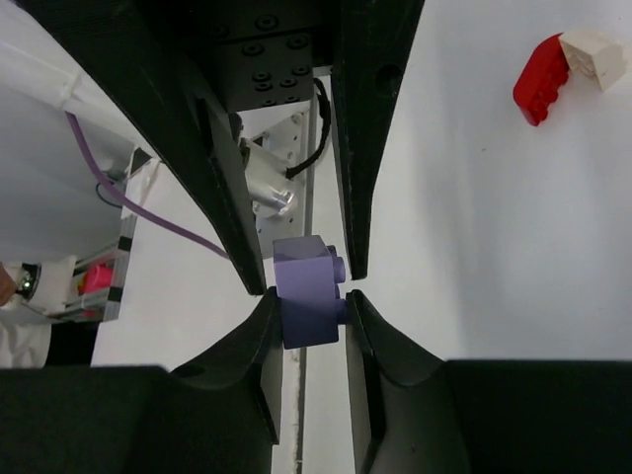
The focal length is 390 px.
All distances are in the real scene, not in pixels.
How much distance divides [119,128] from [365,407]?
379mm

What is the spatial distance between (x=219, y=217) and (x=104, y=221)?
1.591 metres

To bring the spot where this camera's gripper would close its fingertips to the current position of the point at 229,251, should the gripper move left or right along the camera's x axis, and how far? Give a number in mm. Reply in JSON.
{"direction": "left", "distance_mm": 31}

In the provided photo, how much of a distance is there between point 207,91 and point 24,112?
1.185m

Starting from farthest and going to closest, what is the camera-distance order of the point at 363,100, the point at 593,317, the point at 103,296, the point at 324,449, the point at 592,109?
the point at 103,296, the point at 324,449, the point at 592,109, the point at 593,317, the point at 363,100

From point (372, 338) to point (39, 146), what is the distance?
137.0cm

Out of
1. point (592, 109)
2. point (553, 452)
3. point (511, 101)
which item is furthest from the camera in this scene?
point (511, 101)

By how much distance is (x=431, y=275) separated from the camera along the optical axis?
346mm

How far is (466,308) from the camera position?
1.038ft

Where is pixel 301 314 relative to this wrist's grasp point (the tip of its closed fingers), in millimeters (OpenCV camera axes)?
(-5, 3, -16)

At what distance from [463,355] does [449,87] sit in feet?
0.845

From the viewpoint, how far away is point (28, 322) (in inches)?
38.72

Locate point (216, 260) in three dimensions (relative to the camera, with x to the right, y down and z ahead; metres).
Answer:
(-0.159, 0.027, 0.580)

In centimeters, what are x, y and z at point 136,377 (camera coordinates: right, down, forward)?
(-1.6, 1.2, 3.4)

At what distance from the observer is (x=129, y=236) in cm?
83.1

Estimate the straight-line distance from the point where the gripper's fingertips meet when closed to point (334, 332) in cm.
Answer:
1.8

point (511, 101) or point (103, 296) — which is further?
point (103, 296)

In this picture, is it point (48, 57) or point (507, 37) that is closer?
point (48, 57)

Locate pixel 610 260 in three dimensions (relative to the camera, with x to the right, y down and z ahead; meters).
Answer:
(0.195, 0.012, 0.260)

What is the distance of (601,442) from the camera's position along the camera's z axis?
3.0cm

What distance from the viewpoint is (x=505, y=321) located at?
0.966ft

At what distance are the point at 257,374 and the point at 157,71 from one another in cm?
7.6

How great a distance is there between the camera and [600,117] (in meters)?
0.287

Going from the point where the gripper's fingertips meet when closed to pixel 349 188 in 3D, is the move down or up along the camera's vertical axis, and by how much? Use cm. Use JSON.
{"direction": "up", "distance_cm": 3.9}

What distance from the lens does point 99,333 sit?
31.95 inches

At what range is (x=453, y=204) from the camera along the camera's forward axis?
0.349m

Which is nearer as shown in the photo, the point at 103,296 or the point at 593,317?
the point at 593,317
